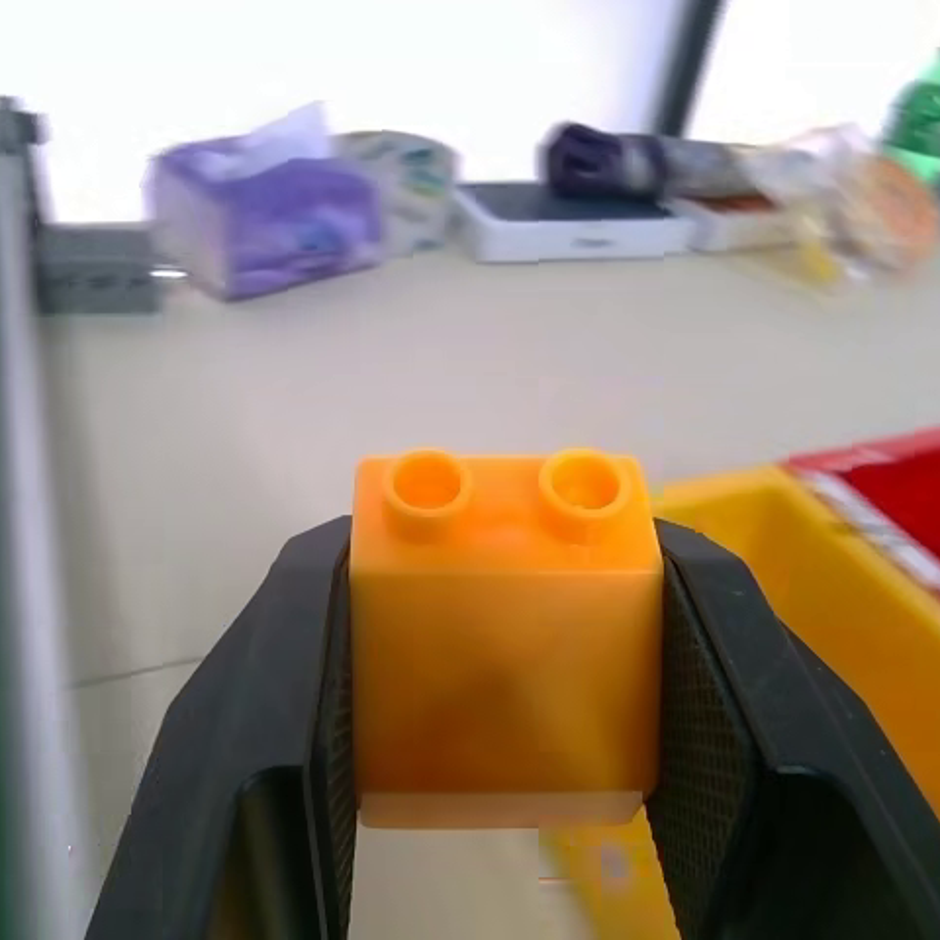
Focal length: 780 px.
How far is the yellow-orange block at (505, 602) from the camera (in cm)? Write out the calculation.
Real size ≈ 4.0 cm
Endpoints: (505, 457), (505, 825)
Size in pixels = 825 - 457 = 368 px
Distance = focal length * real size / size in pixels = 780 * 4.0 / 368 = 8.5 cm
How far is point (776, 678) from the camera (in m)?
0.065
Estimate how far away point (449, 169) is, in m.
0.555
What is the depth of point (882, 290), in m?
0.586
